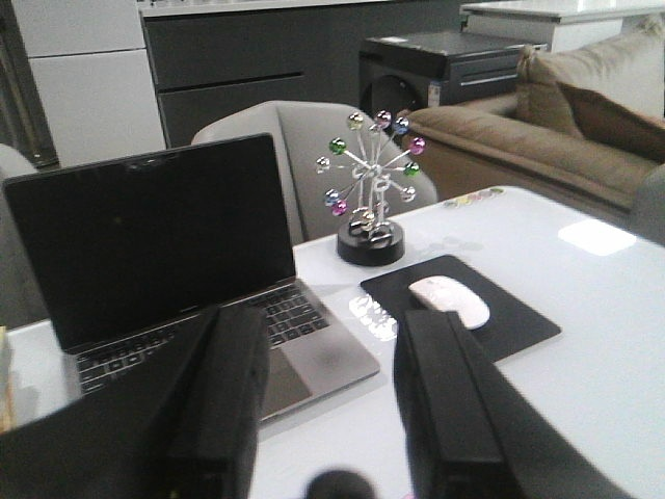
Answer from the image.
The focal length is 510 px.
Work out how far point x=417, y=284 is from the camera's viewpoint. Maybe 67.0 centimetres.
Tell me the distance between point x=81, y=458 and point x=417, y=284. Looks like 62.4 centimetres.
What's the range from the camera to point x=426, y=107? That's 194.5 centimetres.
